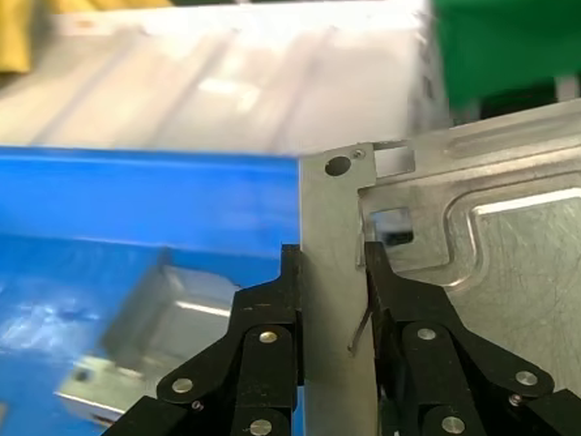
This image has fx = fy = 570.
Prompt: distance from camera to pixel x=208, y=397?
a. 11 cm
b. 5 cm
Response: a

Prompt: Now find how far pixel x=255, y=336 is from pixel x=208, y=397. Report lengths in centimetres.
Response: 2 cm

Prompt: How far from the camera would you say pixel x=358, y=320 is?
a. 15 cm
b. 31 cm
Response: a

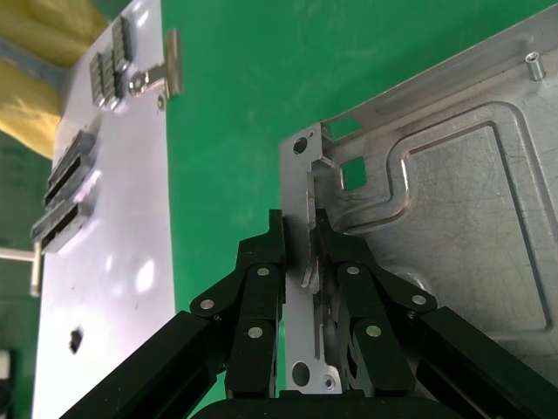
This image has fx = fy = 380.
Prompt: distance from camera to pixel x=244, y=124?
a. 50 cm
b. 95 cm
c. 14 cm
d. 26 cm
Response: d

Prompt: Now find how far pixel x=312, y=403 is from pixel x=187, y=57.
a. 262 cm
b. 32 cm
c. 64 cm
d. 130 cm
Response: b

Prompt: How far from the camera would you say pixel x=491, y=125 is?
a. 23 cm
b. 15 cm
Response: b

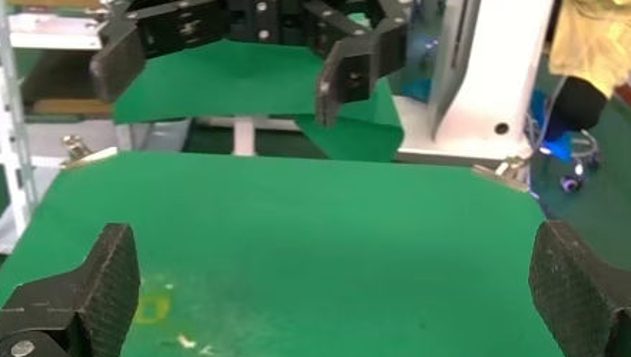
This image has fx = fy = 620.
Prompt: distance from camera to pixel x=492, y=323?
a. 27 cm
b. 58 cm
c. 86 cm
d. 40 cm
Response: b

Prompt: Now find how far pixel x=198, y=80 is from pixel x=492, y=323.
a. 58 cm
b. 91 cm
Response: b

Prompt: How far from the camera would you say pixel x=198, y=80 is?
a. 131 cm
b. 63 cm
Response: a

